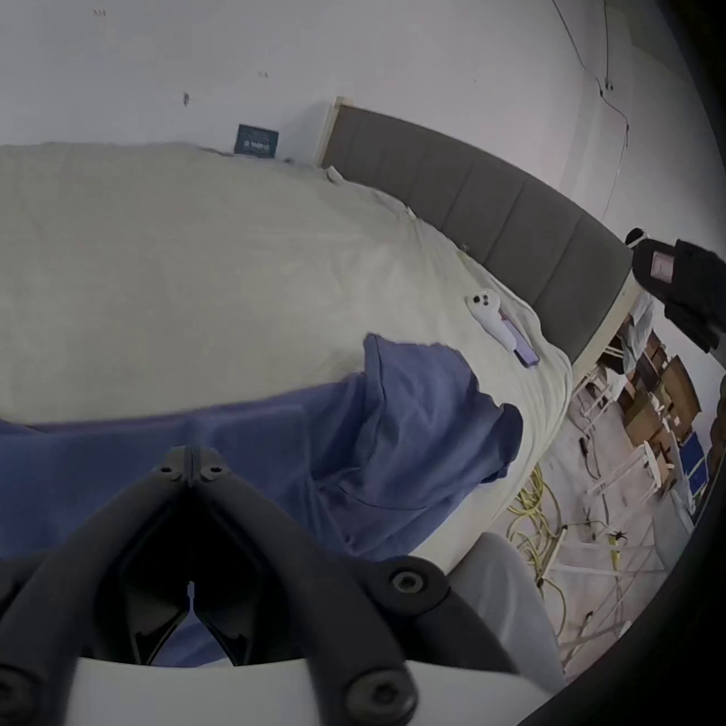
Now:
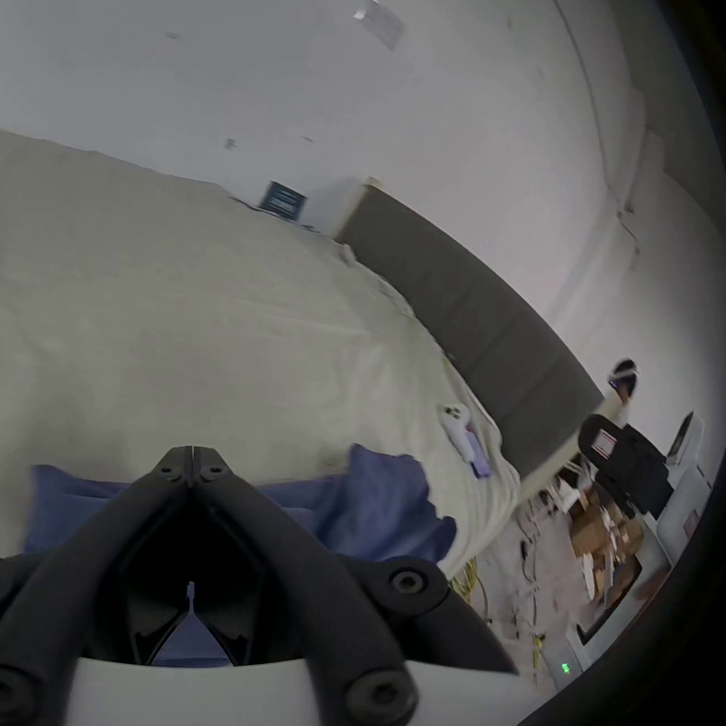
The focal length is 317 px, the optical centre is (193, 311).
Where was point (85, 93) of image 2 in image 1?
[29, 92]
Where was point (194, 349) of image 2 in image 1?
[163, 275]
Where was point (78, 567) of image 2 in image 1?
on the gripper
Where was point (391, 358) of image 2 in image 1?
[400, 257]
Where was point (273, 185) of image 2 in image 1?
[242, 128]
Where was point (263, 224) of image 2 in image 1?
[239, 165]
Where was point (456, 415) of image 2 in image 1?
[485, 302]
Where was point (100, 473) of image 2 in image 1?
[56, 413]
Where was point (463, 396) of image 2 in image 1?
[488, 284]
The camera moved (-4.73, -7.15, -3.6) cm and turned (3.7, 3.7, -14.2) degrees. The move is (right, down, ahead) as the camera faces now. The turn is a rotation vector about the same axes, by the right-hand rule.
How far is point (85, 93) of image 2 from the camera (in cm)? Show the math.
Match in image 1: (29, 92)
Lens distortion: too large to triangulate
Depth ≈ 83.6 cm
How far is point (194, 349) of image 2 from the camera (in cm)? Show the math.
Match in image 1: (163, 275)
Lens distortion: small
With the camera's turn undone = (163, 275) rotated by (-3.7, -3.7, 14.2) degrees = (150, 286)
Shift in y = 286 − 349 = -63 px
Pixels from centre = 286 − 311 = -25 px
Depth = (focal length × move down − pixels from centre × move ahead) ÷ shift = (317 × (-7.15) − (-25) × (-3.6)) ÷ (-63) = (-2266.55 − 90) ÷ (-63) = -2356.55 ÷ (-63) = 37.4 cm
